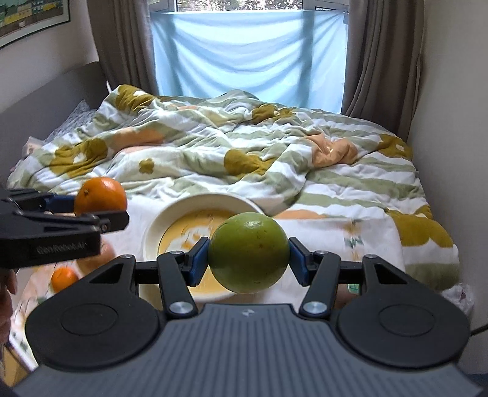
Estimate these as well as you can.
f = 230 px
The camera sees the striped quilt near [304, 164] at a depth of 30 in.
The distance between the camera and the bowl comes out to 16 in.
